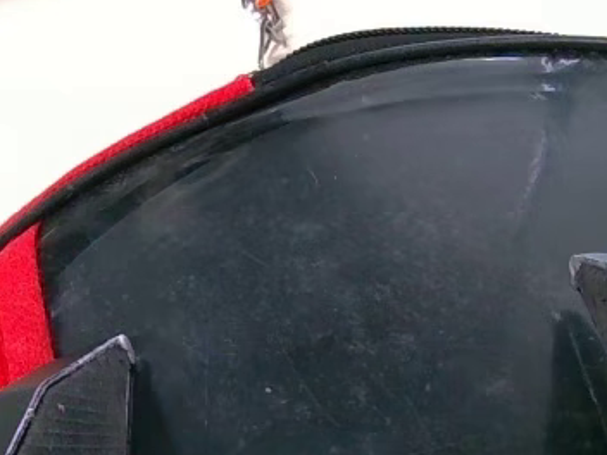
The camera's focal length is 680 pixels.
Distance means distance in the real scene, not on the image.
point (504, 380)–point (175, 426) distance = 2.0 inches
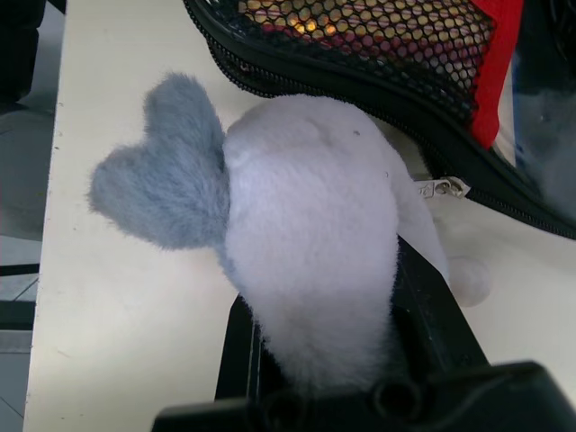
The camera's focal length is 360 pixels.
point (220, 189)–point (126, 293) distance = 4.8 inches
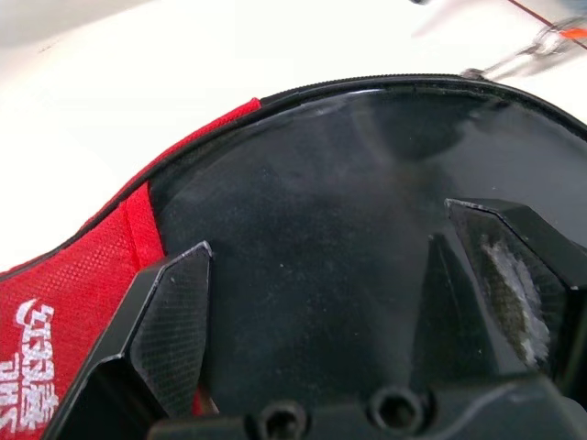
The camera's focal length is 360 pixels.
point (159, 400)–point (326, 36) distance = 6.4 inches
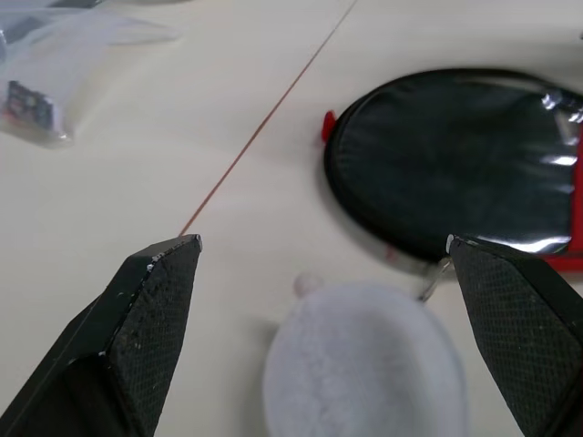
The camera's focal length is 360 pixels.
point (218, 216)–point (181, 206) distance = 1.2 inches
